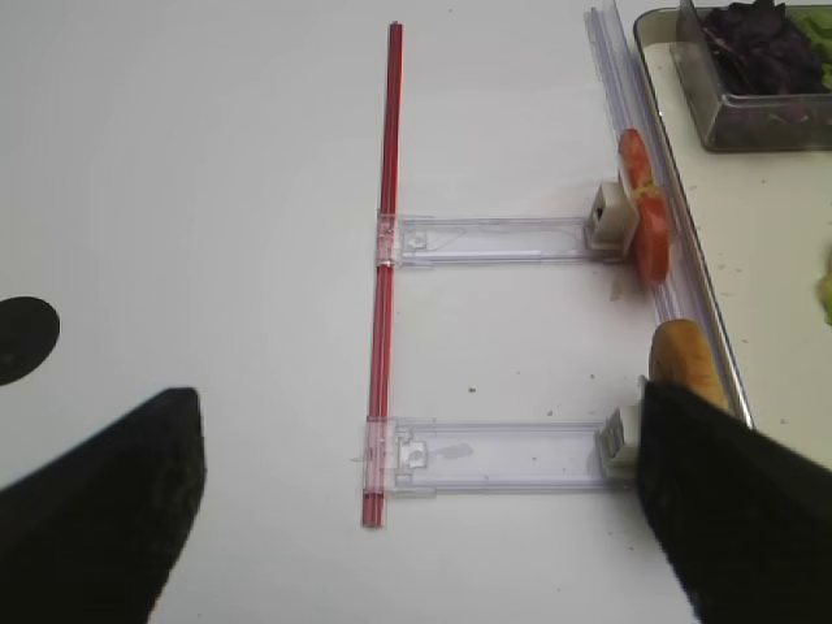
- What is the separation between the fingertips and the red strip?
A) 256 millimetres
B) 500 millimetres
- A)
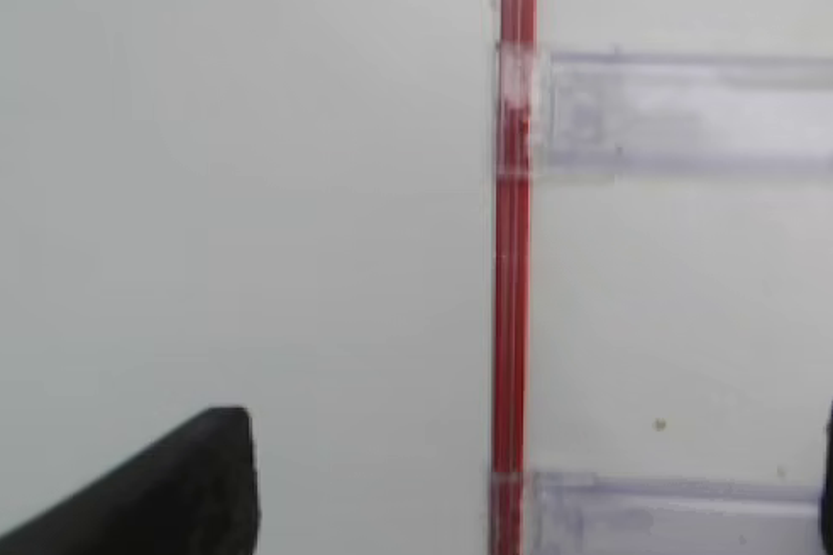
- What is the separation between the fingertips and the red strip?
A) 169 millimetres
B) 94 millimetres
C) 30 millimetres
D) 53 millimetres
- A)
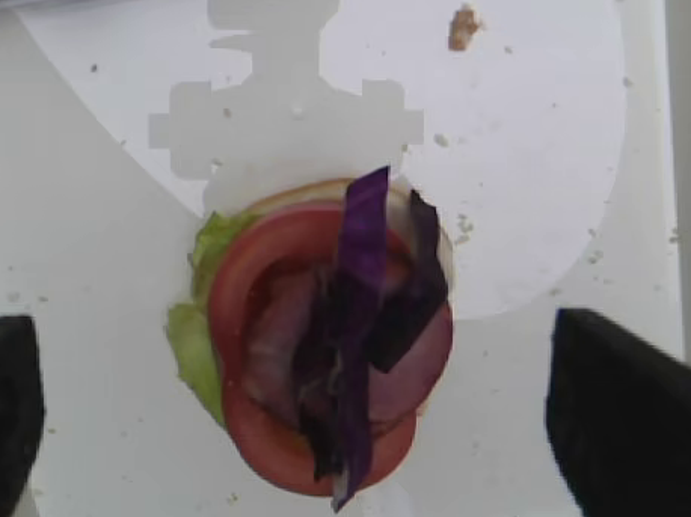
- What is the separation between the fingertips and the tomato slice at [297, 235]?
A) 23 millimetres
B) 47 millimetres
C) 187 millimetres
D) 94 millimetres
- D)
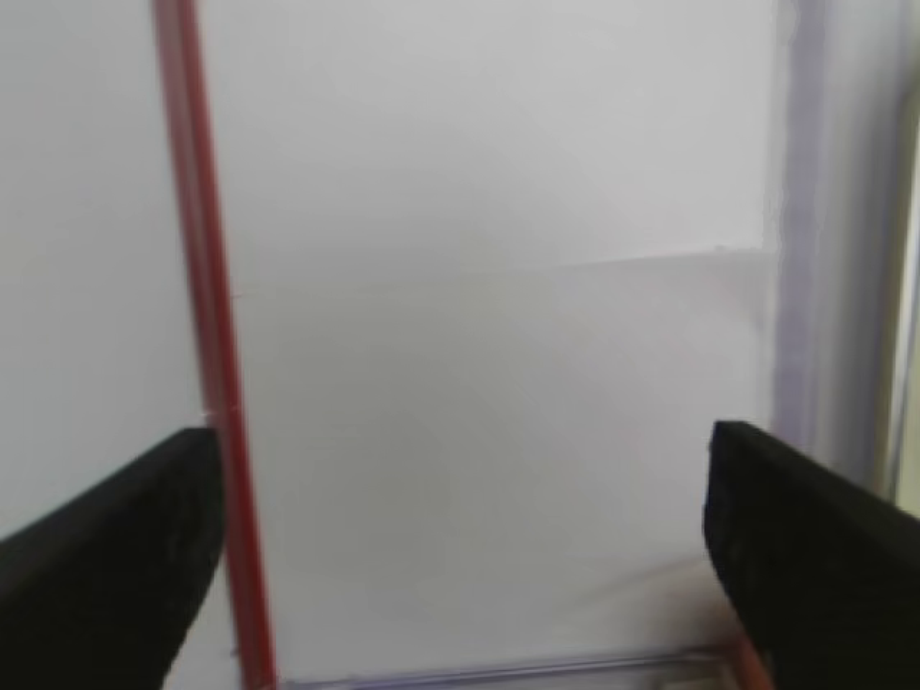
- What is the separation between the fingertips and the red strip at [177, 22]?
A) 79 millimetres
B) 141 millimetres
- B)
